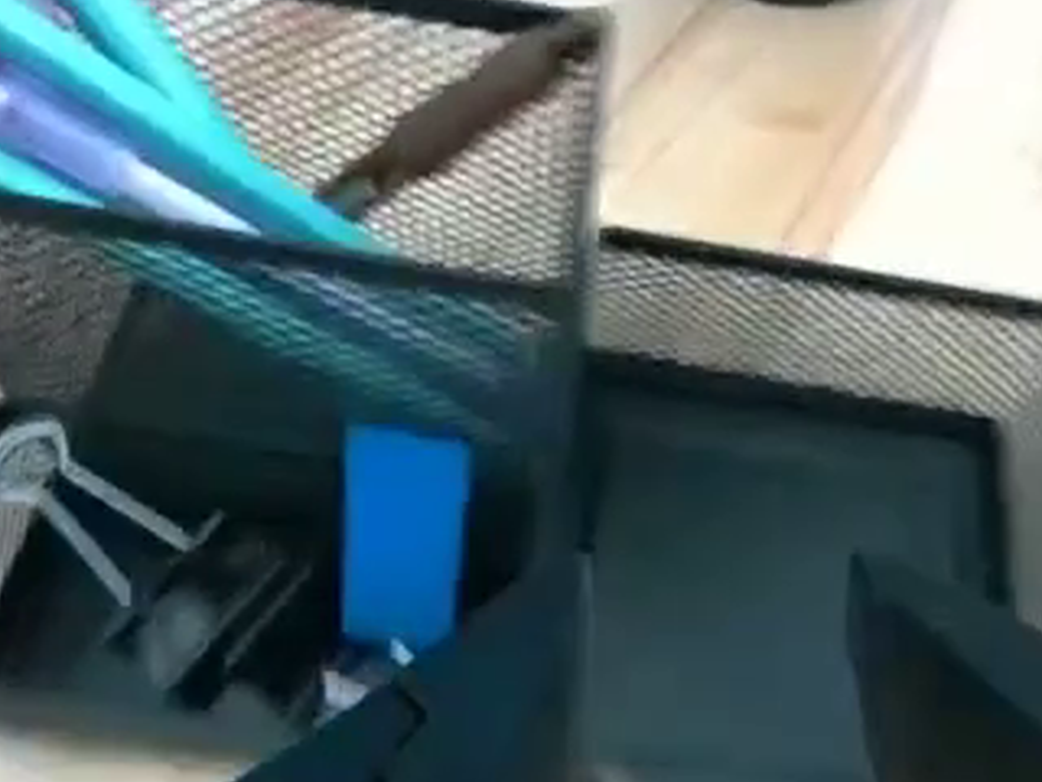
The width across the small blue block works out to 21 mm.
By my estimate, the organizer near (838,412) is 243 mm from the camera.
